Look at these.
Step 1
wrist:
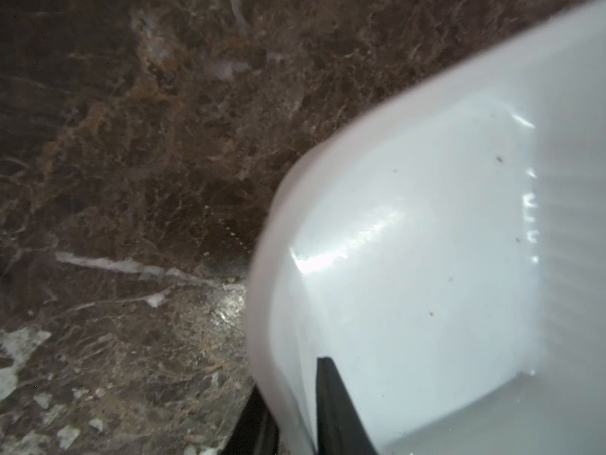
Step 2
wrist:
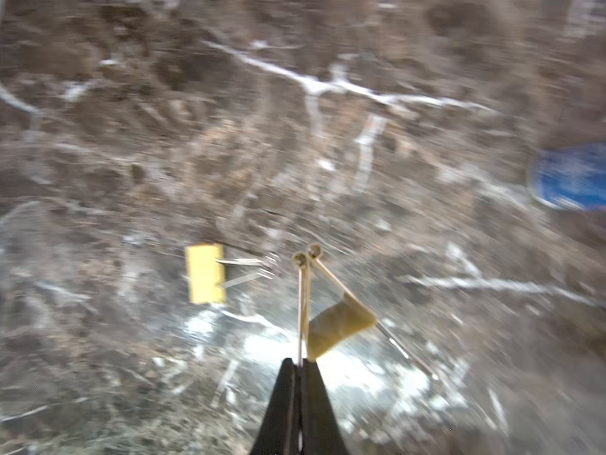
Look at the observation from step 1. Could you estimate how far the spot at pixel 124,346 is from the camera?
12.3 centimetres
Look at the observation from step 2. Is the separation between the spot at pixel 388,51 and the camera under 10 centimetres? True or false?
false
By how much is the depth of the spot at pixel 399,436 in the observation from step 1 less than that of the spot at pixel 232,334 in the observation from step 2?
9.8 centimetres
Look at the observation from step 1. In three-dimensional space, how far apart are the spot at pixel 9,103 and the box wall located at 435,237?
18.2 centimetres
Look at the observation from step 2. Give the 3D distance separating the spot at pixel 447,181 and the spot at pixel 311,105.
15.6 centimetres
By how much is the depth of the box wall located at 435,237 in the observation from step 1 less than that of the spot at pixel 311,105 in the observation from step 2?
10.5 centimetres
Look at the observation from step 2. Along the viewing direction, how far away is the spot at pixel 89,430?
25.7 centimetres
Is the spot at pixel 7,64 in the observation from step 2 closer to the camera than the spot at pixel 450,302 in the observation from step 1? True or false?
false
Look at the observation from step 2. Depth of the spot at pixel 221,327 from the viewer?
25.7 centimetres
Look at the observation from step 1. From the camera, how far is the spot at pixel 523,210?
13.7 centimetres
